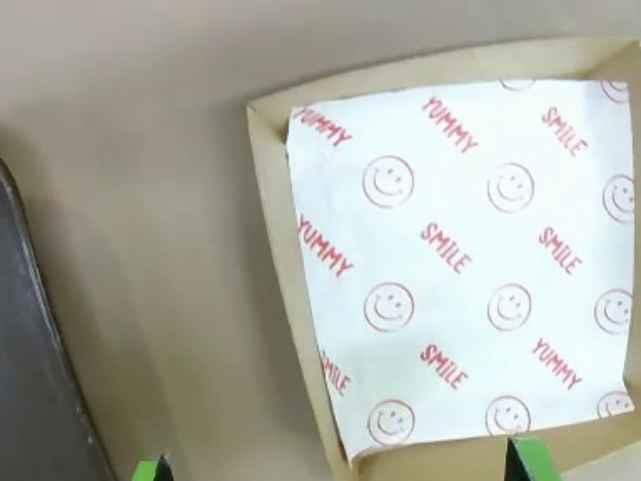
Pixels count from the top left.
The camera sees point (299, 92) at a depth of 19.4 centimetres.
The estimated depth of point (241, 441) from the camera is 21.7 centimetres.
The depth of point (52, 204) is 20.0 centimetres.
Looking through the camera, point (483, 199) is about 20.9 centimetres away.
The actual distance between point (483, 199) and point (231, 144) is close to 9.0 centimetres.
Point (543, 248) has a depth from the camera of 21.3 centimetres.
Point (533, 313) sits 21.6 centimetres from the camera.
